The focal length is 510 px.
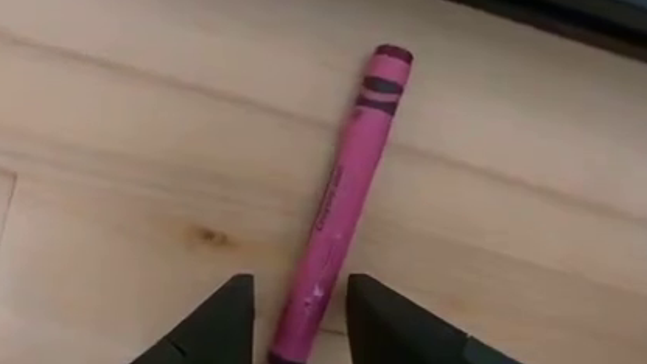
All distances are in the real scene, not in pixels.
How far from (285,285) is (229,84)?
45 millimetres

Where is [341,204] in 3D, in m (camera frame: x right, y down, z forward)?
(0.003, 0.005, 0.104)

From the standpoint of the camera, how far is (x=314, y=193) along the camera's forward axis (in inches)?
4.29

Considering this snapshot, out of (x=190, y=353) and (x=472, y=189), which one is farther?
(x=472, y=189)

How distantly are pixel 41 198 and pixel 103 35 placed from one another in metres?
0.04

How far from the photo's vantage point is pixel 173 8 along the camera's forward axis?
0.10 m

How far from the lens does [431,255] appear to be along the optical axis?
0.371 ft

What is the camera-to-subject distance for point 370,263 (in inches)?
4.37

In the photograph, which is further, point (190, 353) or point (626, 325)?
point (626, 325)

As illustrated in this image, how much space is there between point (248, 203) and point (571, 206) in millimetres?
71

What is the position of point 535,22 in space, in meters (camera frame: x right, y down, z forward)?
(0.044, -0.033, 0.114)

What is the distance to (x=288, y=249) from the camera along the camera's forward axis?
10.8cm

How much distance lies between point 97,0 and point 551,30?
0.315 ft

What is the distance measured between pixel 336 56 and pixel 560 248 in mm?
65

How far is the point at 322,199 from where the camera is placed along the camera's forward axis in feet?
0.35

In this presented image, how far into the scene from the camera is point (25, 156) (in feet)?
0.33

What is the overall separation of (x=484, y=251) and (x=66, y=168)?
0.302ft

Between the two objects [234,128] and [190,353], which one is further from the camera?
[234,128]

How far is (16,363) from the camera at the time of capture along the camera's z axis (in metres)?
0.10

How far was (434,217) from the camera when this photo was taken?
0.11 m

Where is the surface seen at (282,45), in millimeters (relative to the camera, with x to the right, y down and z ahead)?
(-9, -29, 108)
